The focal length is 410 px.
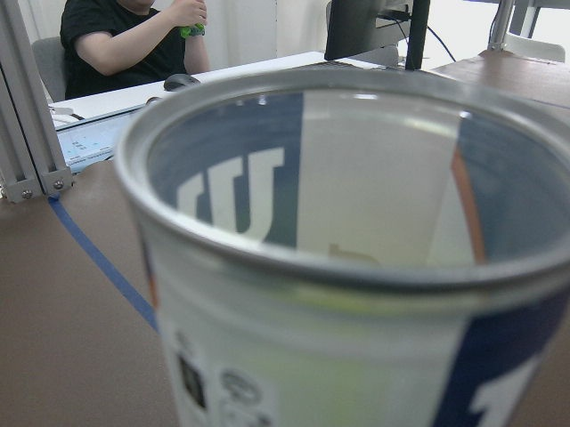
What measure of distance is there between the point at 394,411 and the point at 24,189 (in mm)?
471

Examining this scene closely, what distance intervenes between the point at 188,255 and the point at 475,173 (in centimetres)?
11.5

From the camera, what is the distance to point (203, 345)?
95 mm

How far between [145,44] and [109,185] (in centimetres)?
95.9

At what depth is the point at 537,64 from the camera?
1.02 metres

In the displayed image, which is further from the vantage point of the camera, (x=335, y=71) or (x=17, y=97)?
(x=17, y=97)

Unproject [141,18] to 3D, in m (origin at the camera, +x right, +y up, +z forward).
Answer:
(-0.477, 0.655, 1.369)

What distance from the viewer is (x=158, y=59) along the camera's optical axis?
4.552 ft

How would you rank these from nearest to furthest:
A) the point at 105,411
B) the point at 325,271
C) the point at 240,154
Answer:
the point at 325,271
the point at 240,154
the point at 105,411

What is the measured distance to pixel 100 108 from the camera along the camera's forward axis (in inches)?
40.36

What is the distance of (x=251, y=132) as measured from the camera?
15.4 cm

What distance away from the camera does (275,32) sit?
219.1 centimetres

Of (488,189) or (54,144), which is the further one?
(54,144)

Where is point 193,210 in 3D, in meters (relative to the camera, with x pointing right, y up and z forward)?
(-0.032, 0.002, 0.143)

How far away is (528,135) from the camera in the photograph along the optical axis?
5.34 inches

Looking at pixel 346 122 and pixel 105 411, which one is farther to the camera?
pixel 105 411

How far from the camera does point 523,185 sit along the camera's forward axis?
0.14 metres

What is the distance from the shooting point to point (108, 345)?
0.29 m

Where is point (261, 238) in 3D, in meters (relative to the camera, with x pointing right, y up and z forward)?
(-0.010, -0.010, 0.173)

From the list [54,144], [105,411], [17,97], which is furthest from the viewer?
[54,144]

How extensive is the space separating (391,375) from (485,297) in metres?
0.03

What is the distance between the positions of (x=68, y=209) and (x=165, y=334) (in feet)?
1.29

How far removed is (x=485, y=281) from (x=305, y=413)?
0.05 metres
